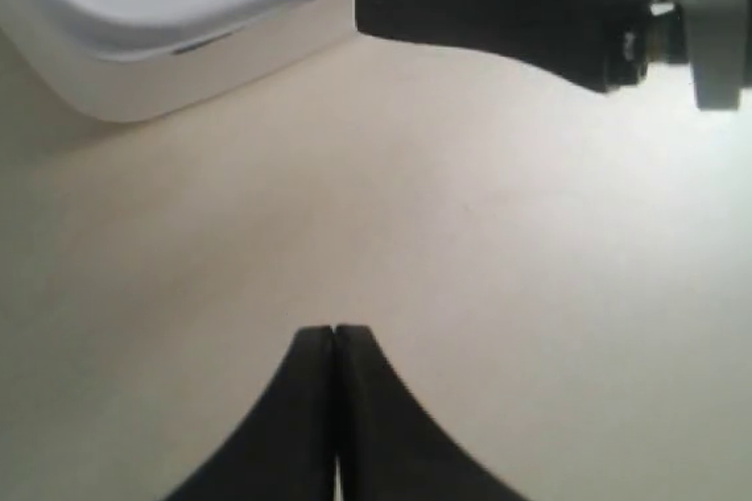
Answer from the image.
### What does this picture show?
A blurry close-up of a light-coloured surface with dark gripper fingers, part of a rounded white item and a dark object at the top.

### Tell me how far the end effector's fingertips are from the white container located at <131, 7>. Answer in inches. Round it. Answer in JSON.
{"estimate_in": 3}

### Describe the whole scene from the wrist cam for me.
A pale, mostly bare surface fills the view, with a rounded white object partly visible at the top left. A dark object with a lighter grey part beside it comes in from the top right. Two dark gripper fingers point up from the bottom edge.

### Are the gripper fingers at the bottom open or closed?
Closed, or very nearly so

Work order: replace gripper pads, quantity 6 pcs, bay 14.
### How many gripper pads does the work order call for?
It calls for 6 pcs.

